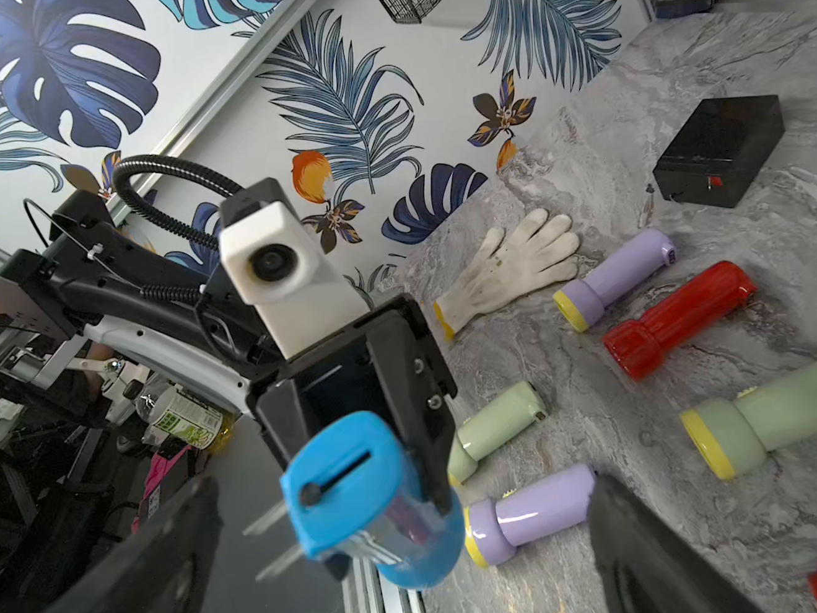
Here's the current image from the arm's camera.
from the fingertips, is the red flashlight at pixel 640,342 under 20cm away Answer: No.
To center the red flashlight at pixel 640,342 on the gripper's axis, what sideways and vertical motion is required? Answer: 20.1cm right, 12.9cm down.
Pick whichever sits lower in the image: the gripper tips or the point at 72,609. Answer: The point at 72,609.
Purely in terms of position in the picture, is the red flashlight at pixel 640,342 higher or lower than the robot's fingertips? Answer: Higher.
